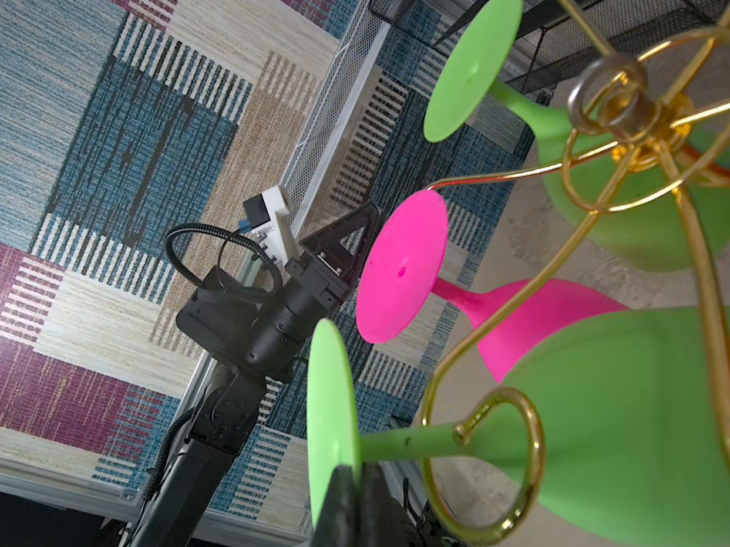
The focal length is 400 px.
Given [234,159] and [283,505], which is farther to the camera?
[283,505]

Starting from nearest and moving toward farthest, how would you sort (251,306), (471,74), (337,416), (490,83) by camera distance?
1. (337,416)
2. (490,83)
3. (471,74)
4. (251,306)

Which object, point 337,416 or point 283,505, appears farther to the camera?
point 283,505

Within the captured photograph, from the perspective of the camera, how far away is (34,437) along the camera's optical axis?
672mm

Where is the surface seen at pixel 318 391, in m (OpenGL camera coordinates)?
(-0.015, -0.035, -0.127)

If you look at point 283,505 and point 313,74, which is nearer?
point 313,74

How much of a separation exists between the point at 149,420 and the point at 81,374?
13.7cm

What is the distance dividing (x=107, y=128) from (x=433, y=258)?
0.68 m

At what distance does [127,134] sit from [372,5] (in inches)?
17.28

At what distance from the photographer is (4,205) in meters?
0.61

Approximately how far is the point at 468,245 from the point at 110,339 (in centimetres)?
69.4

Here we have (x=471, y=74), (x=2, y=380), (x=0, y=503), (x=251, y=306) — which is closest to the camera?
(x=471, y=74)

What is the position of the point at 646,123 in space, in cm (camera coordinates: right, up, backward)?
(8.4, 4.2, -11.9)

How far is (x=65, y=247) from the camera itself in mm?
639

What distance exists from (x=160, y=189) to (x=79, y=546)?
666 mm

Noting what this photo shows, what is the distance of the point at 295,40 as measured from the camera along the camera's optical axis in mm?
687

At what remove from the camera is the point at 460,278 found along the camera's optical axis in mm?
843

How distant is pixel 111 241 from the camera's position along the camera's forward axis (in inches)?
25.84

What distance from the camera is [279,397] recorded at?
0.78 m

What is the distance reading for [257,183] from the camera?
707 mm

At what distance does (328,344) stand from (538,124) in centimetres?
17.2

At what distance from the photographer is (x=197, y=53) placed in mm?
648

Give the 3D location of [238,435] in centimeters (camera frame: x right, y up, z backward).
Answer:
(-13.0, -15.5, -40.9)
